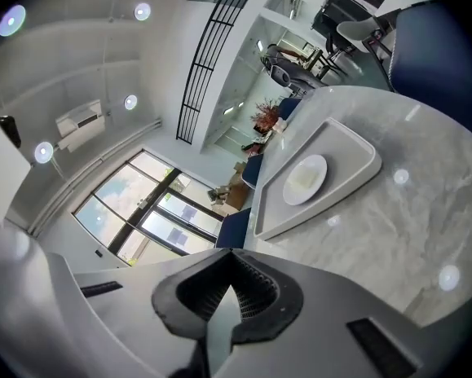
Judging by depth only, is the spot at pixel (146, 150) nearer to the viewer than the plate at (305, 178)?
no
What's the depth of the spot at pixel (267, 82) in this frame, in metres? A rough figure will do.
Depth: 4.52 metres.
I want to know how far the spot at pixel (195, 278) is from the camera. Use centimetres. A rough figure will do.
Maybe 6 centimetres.
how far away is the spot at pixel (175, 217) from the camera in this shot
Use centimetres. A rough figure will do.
I'd say 351 centimetres.
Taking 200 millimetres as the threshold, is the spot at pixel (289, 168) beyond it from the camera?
yes
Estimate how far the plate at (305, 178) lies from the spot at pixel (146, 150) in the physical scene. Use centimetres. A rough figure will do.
Somewhere around 566 centimetres.
